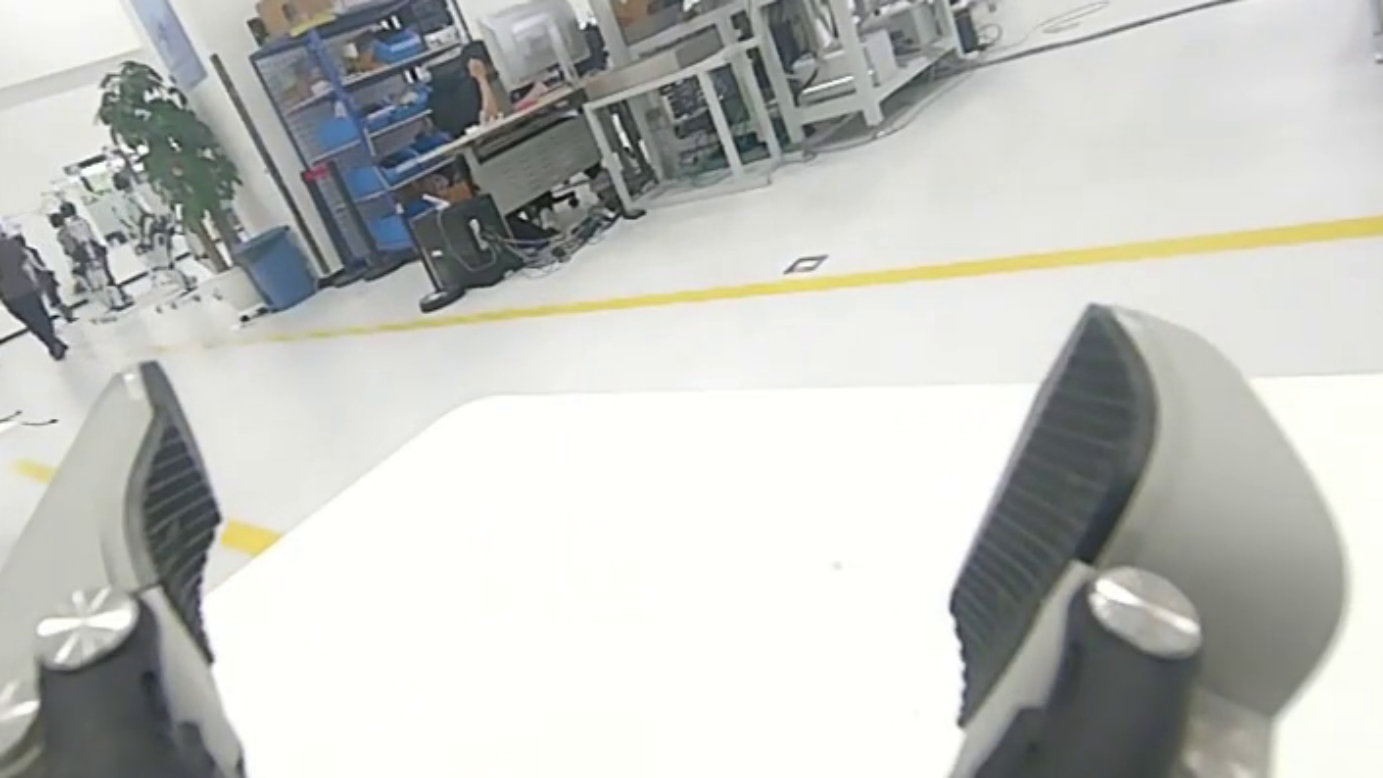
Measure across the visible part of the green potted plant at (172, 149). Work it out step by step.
Actual size ≈ 128.5 cm
Edge pixels: (110, 74), (238, 230)
Apparent size = √((238 - 110)² + (230 - 74)²) = 202 px
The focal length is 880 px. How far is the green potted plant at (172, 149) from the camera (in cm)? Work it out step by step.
Distance = focal length × actual size / apparent size = 880 × 128.5 / 202 = 559.8 cm
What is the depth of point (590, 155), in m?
4.675
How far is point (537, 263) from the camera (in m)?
4.301
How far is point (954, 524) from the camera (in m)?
0.444
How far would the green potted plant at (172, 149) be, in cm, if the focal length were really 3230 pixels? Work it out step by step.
Distance = focal length × actual size / apparent size = 3230 × 128.5 / 202 = 2054.7 cm
